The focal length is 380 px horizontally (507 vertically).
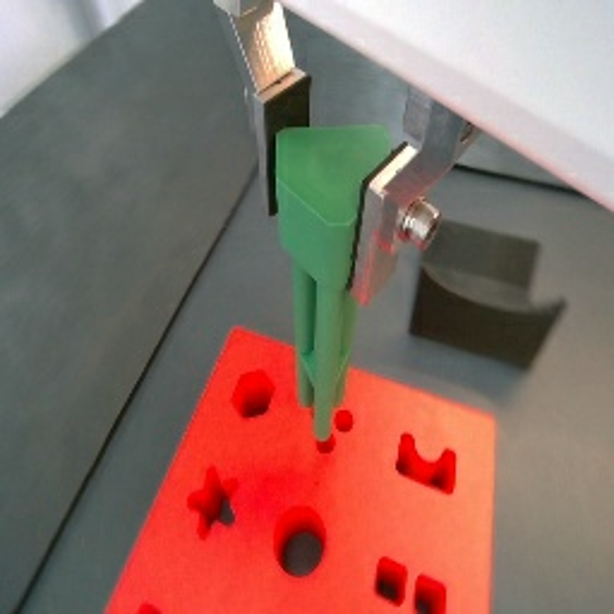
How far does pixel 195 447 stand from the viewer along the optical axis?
29.3 centimetres

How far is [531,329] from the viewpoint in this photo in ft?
1.087

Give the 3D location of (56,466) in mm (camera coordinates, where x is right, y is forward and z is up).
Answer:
(-206, 315, -100)

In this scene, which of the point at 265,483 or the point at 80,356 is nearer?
the point at 265,483

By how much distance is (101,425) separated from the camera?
348mm

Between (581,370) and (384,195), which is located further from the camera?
(581,370)

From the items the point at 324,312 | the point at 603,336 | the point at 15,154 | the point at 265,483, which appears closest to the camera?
the point at 324,312

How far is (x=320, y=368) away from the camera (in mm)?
174

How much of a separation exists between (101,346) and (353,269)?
0.305 meters

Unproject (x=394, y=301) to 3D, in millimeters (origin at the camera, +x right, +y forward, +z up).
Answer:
(105, 415, 7)

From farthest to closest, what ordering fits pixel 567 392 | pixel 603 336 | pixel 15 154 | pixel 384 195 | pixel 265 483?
pixel 603 336 > pixel 567 392 > pixel 15 154 > pixel 265 483 > pixel 384 195

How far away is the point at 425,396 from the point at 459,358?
0.096m

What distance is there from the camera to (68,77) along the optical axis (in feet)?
1.161

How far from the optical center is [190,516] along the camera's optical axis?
0.268 m

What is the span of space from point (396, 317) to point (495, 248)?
0.403 feet

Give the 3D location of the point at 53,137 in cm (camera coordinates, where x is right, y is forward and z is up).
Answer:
(-22.4, 33.9, 11.7)

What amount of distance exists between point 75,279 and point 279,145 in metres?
0.287

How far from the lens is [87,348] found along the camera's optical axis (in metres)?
0.343

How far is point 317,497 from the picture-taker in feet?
0.881

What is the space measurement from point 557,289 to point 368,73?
0.316m

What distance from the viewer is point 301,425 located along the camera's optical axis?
296mm

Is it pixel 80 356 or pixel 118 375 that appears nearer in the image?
pixel 80 356

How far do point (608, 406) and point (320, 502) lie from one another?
0.279 metres
